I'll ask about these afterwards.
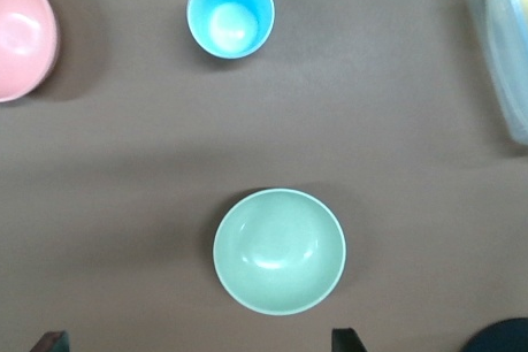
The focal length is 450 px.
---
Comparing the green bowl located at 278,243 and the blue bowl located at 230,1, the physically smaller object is the blue bowl.
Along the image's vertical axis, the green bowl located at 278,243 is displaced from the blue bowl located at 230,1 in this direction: down.
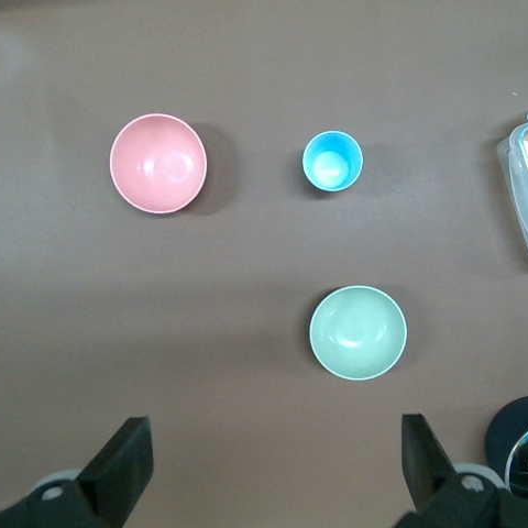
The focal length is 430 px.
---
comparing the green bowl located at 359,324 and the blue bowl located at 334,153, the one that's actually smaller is the blue bowl.
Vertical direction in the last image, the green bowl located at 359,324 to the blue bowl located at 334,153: up.
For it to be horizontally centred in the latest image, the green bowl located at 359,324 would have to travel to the left.
